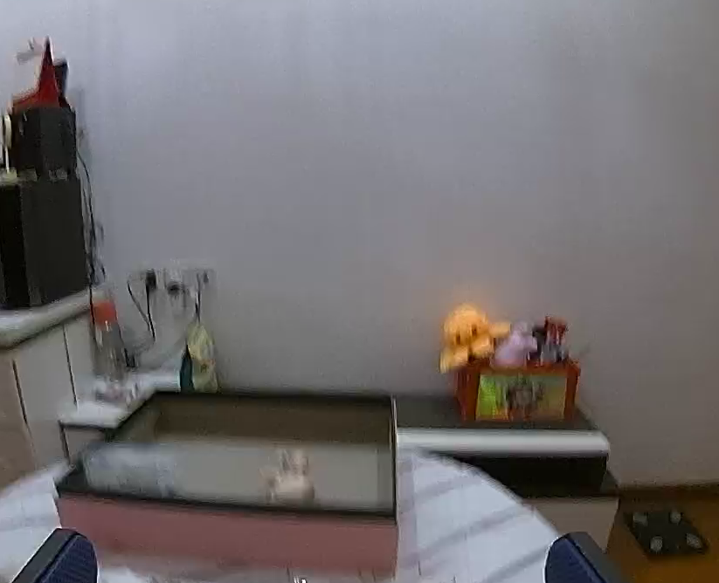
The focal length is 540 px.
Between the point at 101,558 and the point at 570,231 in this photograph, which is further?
the point at 570,231

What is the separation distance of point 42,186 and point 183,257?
0.47m

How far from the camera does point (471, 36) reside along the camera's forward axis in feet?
4.67

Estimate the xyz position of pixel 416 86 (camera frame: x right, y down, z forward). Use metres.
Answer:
(0.166, -0.586, 1.453)

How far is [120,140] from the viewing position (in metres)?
1.49

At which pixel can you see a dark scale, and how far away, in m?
[665,533], 1.385 m

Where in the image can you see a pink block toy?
[292,477]

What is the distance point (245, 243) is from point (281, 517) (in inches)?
49.16

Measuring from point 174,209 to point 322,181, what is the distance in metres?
0.45

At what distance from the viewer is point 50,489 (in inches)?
17.16

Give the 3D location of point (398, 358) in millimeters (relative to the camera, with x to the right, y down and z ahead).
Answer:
(115, 194, 1567)

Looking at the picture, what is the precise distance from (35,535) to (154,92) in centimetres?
141.9

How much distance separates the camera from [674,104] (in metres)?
1.42

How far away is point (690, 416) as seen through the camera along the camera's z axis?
156.6 centimetres

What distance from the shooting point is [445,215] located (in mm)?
1504

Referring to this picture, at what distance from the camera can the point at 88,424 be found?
1.23m

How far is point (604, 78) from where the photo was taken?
1.42 meters

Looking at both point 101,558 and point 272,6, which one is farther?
point 272,6
